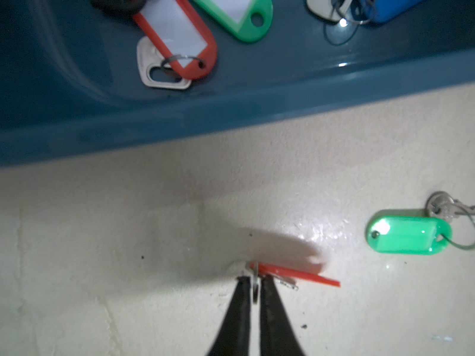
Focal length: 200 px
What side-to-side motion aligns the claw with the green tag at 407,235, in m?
right 0.084
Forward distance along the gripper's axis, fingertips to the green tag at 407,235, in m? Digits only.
0.022
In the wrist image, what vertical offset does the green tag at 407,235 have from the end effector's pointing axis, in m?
up 0.008
